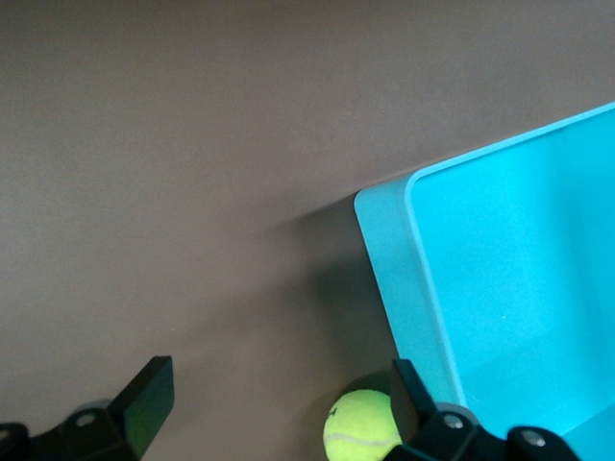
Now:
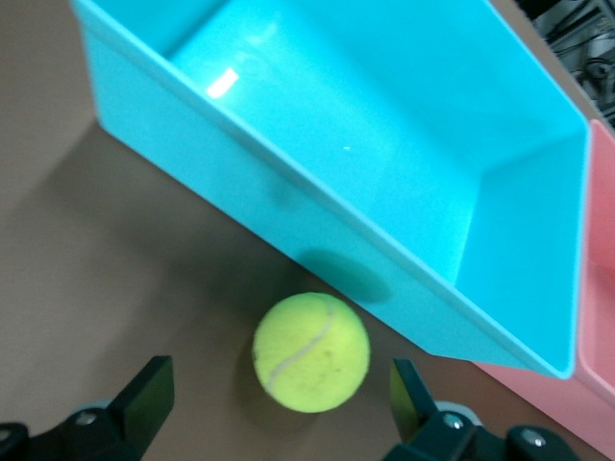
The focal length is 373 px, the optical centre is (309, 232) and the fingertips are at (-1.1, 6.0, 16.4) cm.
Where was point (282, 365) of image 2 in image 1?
[345, 437]
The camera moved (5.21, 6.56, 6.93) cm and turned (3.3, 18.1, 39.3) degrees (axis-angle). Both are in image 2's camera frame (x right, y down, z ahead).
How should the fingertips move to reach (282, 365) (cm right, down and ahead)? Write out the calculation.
Match in image 1: (345, 437)
Lens distortion: small
With the camera's turn undone = (345, 437) rotated by (-3.3, -18.1, -39.3) degrees = (364, 425)
Parallax in x = 364 - 282 = 82 px
Pixels from centre = 364 - 309 = 55 px
Depth = (focal length * move right - pixels from centre * move ahead) / parallax = (373 * 5.21 - 55 * 6.93) / 82 = (1943.33 - 381.15) / 82 = 1562.18 / 82 = 19.1 cm
Right of the camera = (x - centre x) * depth / focal length = (282 - 309) * 19.1 / 373 = -1.4 cm
Down from the camera = (y - centre y) * depth / focal length = (365 - 232) * 19.1 / 373 = 6.8 cm
Offset = (right, down, depth) - fingertips = (-1.4, 6.8, 19.1) - (-1.1, 6.0, 16.4) = (-0.3, 0.8, 2.7) cm
Between the fingers? no
